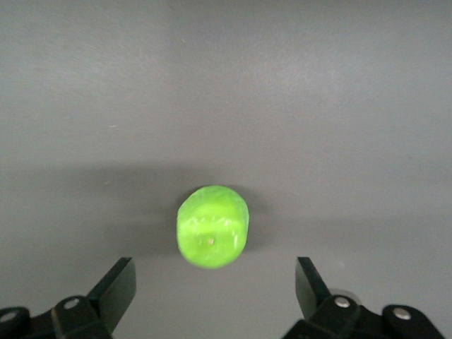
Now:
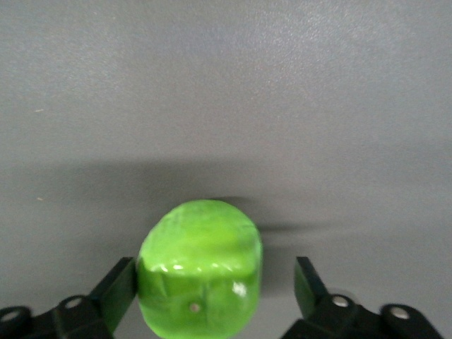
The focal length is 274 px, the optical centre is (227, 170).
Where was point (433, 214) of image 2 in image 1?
[356, 200]
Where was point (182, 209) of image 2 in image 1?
[203, 190]
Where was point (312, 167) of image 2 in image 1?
[283, 168]
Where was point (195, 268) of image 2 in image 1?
[214, 220]
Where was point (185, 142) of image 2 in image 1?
[205, 149]
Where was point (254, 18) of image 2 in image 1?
[251, 77]
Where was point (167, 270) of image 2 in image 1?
[198, 220]
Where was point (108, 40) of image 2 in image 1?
[162, 85]
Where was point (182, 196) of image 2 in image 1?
[201, 183]
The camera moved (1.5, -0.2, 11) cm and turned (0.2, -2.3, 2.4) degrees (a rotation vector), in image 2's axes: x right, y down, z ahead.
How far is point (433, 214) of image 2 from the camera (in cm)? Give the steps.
Same point in image 1: (356, 200)
Lens distortion: small
With the camera's turn undone = (356, 200) rotated by (-0.2, 2.3, -2.4) degrees = (371, 196)
Disparity in x = 371 - 433 = -62 px
Pixels from centre = 371 - 227 = 144 px
Depth = (focal length × move right - pixels from centre × move ahead) / disparity = (274 × 1.5 - 144 × 11) / (-62) = (411 - 1584) / (-62) = -1173 / (-62) = 18.9 cm
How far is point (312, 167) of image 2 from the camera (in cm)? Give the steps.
Same point in image 1: (283, 168)
Lens distortion: small
With the camera's turn undone = (283, 168) rotated by (-0.2, 2.3, -2.4) degrees = (294, 166)
Disparity in x = 294 - 312 = -18 px
Pixels from centre = 294 - 227 = 67 px
Depth = (focal length × move right - pixels from centre × move ahead) / disparity = (274 × 1.5 - 67 × 11) / (-18) = (411 - 737) / (-18) = -326 / (-18) = 18.1 cm
